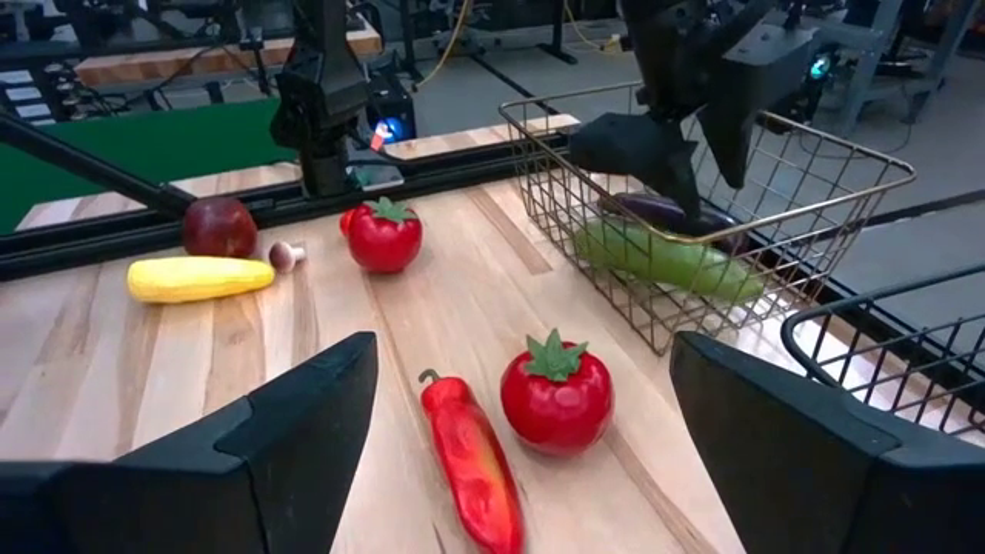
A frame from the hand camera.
- To bring the green cucumber into the middle of the view after focusing on the pepper seen at [467, 445], should I tell the operator to pan left or right?
[A] right [B] left
- A
- Using column numbers that increase to the right, is the column of the green cucumber the smaller number compared with the pepper seen at [467, 445]?
[A] no [B] yes
- A
